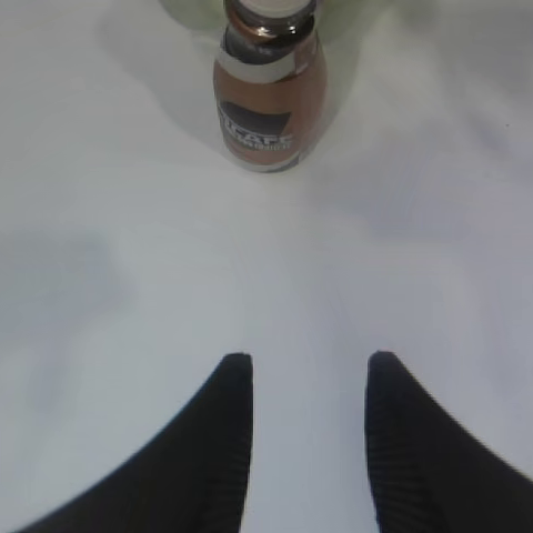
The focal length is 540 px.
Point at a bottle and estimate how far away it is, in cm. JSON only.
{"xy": [270, 66], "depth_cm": 23.0}
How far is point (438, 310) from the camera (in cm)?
33.7
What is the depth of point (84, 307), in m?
0.324
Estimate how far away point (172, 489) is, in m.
0.070
